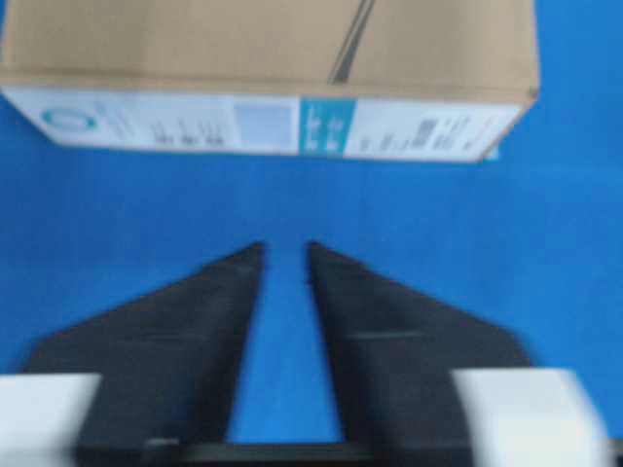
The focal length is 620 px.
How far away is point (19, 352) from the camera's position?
0.270 meters

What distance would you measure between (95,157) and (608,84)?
0.254m

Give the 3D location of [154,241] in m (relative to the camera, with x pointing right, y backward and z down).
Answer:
(-0.067, -0.284, 0.006)

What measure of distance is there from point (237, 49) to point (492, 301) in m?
0.157

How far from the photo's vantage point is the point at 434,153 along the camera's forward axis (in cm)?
28.5

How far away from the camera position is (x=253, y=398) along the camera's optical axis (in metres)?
0.269

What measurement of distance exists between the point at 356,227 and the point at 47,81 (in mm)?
144

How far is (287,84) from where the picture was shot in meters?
0.229

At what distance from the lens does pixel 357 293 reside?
11.7 centimetres

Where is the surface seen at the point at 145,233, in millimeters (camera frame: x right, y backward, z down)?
(-71, -285, 2)

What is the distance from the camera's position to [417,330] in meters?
0.098

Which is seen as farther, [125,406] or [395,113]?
[395,113]

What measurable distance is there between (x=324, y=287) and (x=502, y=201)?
0.592 ft

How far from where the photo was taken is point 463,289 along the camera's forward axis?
282 mm

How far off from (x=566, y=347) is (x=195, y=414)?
0.216m

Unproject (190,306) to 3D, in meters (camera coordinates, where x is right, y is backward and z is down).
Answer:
(-0.020, -0.111, 0.014)

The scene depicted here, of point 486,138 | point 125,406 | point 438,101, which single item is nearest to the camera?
point 125,406

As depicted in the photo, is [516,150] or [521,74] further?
[516,150]

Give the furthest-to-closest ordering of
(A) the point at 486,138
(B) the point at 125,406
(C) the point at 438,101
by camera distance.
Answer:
(A) the point at 486,138, (C) the point at 438,101, (B) the point at 125,406

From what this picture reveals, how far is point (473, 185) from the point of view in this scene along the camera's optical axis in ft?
0.964

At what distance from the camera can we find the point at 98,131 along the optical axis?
0.896 feet

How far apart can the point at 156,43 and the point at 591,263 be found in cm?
21.4

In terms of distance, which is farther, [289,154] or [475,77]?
[289,154]
